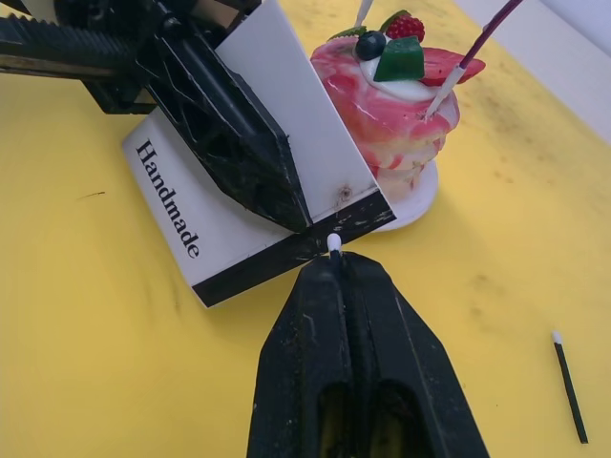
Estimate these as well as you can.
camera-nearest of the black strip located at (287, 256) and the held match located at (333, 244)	the held match
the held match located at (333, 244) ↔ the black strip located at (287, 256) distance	2.8 centimeters
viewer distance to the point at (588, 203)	29.6 centimeters
